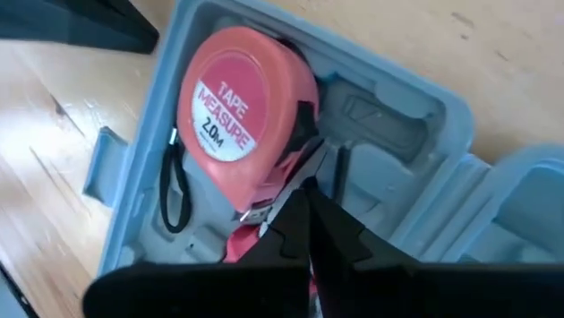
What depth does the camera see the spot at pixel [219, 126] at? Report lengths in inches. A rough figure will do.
4in

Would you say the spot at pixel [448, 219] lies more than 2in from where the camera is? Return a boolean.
true

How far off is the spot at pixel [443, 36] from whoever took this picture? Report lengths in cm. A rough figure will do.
11cm

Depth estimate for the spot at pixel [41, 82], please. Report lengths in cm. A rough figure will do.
20cm

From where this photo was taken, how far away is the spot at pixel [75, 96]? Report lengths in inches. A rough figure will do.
7in

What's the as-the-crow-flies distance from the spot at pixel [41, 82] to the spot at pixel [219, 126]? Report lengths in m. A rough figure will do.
0.18m

